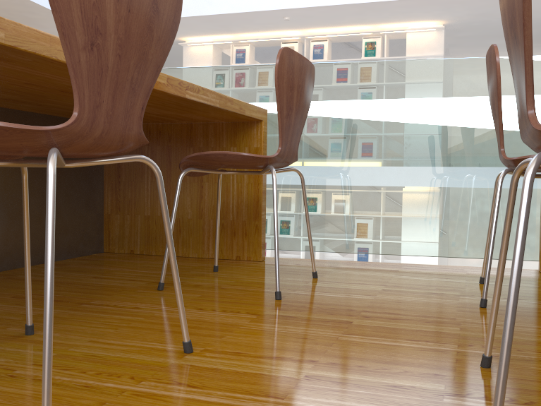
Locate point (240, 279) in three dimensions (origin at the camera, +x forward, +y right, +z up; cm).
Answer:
(204, -10, -25)

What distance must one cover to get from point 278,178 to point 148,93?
155 cm

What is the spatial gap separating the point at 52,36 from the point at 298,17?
22.5ft

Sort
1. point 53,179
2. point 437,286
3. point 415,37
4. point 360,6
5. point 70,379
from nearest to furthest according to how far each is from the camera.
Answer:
1. point 53,179
2. point 70,379
3. point 437,286
4. point 360,6
5. point 415,37

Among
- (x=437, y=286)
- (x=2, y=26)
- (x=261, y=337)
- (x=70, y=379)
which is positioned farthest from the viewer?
(x=437, y=286)

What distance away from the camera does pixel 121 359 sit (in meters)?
1.12

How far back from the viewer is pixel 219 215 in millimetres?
2152

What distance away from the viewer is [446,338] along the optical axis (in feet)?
4.29

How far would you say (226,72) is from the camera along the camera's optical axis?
8.62 ft

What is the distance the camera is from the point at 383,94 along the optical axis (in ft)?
8.14

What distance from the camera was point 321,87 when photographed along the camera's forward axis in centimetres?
254

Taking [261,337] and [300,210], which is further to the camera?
[300,210]

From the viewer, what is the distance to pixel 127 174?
2.66 meters

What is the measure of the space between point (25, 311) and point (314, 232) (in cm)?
132

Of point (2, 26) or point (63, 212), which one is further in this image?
point (63, 212)

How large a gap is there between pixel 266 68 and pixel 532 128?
6.18 feet

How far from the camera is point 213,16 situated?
7.77 metres

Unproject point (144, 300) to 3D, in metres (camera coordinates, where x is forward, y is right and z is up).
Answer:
(1.66, -0.33, -0.26)

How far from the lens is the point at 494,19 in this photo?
776 centimetres

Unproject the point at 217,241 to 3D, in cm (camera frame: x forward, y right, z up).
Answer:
(217, -18, -14)

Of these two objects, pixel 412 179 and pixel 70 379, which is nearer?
pixel 70 379

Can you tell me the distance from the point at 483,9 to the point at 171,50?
15.6ft

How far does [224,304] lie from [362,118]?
1170 mm
